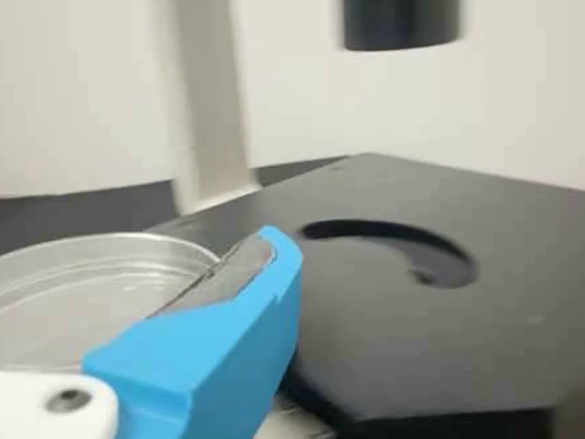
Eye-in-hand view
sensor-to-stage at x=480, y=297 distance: 0.192m.
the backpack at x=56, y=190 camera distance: Not in the image.
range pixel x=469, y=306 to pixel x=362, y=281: 0.038m.
